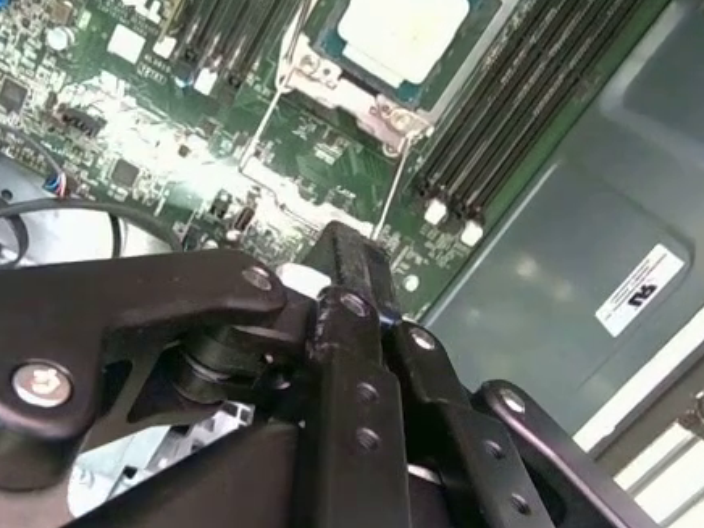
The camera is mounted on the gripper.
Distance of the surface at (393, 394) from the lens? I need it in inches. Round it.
Approximately 4 inches.

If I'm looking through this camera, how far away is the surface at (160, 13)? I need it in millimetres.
Approximately 271 millimetres.

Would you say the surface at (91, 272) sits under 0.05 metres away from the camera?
No.

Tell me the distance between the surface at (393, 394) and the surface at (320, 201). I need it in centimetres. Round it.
Approximately 22 centimetres.

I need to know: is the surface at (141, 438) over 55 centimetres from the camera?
No.

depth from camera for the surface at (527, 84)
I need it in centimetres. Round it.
Approximately 29 centimetres.

